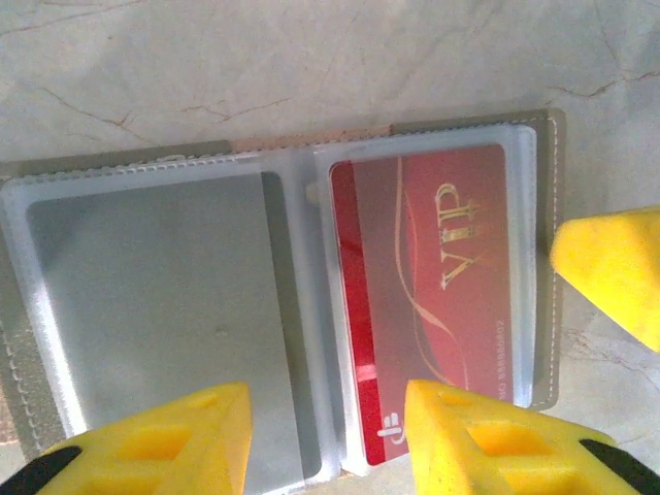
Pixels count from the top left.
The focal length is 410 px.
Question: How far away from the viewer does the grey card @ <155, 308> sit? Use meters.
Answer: roughly 0.093m

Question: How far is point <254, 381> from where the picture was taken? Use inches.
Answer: roughly 4.1in

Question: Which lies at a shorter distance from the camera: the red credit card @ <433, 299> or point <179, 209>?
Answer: point <179, 209>

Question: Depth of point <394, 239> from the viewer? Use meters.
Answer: roughly 0.108m

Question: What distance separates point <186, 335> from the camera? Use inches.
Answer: roughly 3.8in

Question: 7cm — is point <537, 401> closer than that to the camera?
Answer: nope

